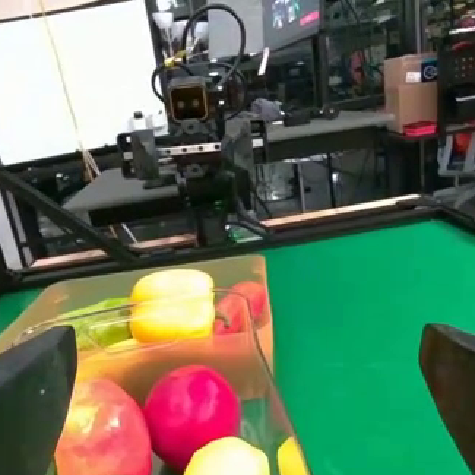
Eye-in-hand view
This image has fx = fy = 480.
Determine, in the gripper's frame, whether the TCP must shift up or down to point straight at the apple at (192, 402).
down
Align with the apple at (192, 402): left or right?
left
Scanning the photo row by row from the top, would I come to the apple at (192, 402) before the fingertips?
no
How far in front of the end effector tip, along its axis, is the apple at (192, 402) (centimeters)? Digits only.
16.6
